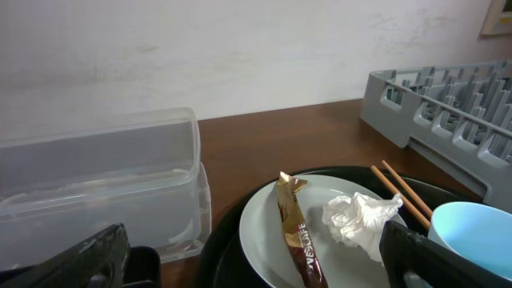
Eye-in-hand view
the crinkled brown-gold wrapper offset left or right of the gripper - Right: 0.04 metres
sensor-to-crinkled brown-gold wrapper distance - 0.34 metres
